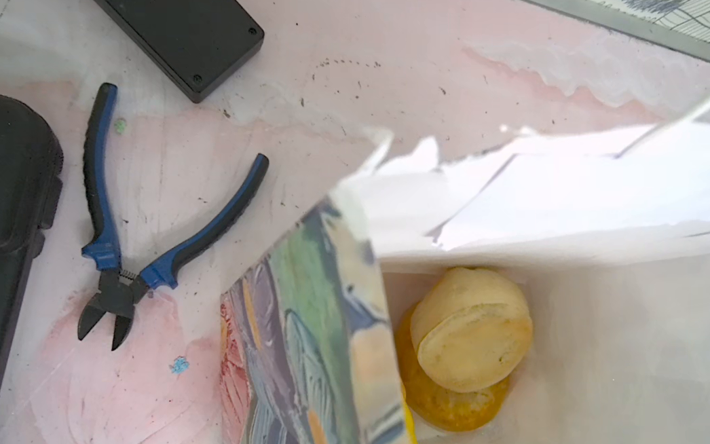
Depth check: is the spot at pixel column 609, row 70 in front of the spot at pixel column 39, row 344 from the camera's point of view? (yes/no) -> No.
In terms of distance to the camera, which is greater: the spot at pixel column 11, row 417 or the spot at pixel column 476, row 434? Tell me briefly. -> The spot at pixel column 476, row 434, by depth.
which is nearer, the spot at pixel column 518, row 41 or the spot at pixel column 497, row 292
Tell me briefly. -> The spot at pixel column 497, row 292, I think.
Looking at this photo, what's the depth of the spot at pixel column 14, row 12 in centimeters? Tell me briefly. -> Its depth is about 30.4 centimeters.
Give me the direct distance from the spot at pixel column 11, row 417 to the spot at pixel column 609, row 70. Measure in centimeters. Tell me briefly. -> Approximately 56.3 centimeters.
